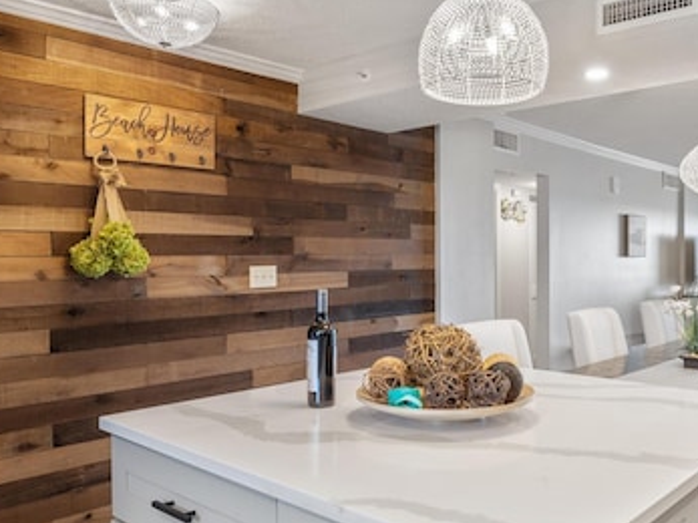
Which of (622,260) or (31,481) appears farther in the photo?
(622,260)

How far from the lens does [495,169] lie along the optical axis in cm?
495

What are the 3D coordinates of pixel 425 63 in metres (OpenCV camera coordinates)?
(0.22, -0.55, 1.83)

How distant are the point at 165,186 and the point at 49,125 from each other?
1.76ft

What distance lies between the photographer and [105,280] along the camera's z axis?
3127mm

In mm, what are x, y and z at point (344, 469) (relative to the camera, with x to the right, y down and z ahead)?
(-3, 373, 1165)

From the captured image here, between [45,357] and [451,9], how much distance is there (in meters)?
2.24

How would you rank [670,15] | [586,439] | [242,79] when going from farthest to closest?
1. [242,79]
2. [670,15]
3. [586,439]

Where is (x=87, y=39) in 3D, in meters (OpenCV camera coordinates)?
(-1.11, -0.96, 3.12)

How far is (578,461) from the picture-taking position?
1144 mm

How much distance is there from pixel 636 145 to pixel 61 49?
479 cm

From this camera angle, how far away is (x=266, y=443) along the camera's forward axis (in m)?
1.37

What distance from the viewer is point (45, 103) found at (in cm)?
300

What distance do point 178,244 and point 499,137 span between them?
2.69 metres

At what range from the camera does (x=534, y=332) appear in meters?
6.38

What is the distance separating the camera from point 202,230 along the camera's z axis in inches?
135

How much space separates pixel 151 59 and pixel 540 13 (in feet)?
5.96

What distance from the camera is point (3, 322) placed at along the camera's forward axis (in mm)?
2858

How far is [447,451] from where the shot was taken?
125 cm

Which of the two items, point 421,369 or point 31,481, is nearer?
point 421,369

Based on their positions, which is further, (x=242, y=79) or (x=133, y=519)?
(x=242, y=79)

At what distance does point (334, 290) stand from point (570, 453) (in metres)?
2.82

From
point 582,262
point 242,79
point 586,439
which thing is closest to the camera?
point 586,439
